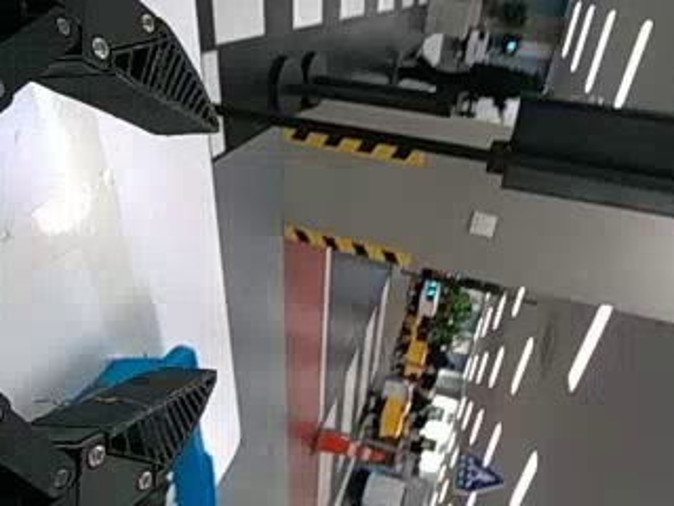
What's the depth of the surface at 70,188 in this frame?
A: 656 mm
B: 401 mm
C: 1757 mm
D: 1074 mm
B
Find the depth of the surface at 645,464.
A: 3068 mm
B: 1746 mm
A
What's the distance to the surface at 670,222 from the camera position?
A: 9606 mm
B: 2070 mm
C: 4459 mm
B
